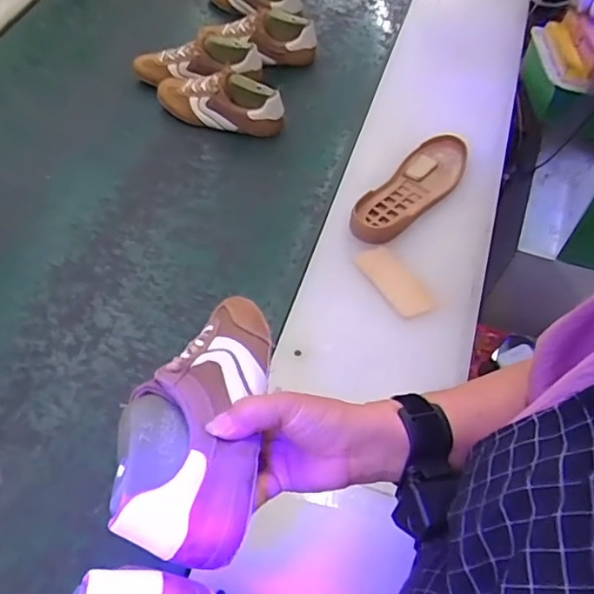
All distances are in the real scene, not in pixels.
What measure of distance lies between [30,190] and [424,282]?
2.389 feet

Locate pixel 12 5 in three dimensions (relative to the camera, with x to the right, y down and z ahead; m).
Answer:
(-0.680, -0.696, 1.287)

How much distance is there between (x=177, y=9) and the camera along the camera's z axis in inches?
51.01

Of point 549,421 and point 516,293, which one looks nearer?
point 549,421

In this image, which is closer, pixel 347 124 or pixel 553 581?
pixel 553 581

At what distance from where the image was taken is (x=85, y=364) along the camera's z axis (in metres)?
0.76

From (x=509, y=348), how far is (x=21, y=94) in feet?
3.75

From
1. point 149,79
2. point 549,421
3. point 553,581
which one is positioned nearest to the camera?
point 553,581

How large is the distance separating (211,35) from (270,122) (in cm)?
27.0

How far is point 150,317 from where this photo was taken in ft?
2.65

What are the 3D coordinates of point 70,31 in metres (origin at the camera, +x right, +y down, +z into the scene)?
(-0.545, -0.640, 1.298)

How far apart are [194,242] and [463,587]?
2.281 feet

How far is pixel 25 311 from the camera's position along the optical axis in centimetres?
81.6

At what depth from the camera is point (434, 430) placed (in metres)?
0.39

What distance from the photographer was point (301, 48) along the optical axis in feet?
3.65

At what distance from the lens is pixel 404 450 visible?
37.8 centimetres

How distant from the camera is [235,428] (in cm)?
36.1

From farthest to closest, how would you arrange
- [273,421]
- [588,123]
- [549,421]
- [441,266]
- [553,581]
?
[588,123], [441,266], [273,421], [549,421], [553,581]

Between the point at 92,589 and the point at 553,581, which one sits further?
the point at 92,589

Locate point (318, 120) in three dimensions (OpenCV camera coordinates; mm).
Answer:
(41, -336, 1025)

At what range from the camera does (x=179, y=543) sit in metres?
0.32

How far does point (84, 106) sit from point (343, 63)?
1.817 feet

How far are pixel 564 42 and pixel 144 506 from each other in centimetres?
106.1
